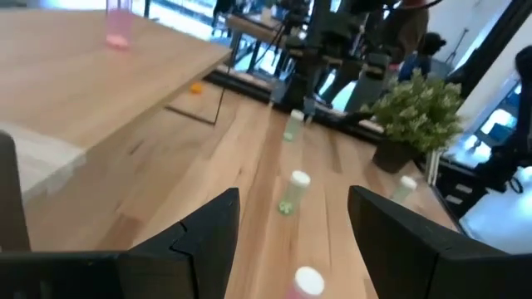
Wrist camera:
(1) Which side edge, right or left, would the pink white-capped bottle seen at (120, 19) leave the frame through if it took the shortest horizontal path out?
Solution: Left.
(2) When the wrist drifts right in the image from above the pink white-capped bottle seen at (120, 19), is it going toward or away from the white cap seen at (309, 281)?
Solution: Toward.
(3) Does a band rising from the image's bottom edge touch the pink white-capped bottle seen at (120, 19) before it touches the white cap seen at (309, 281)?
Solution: No.
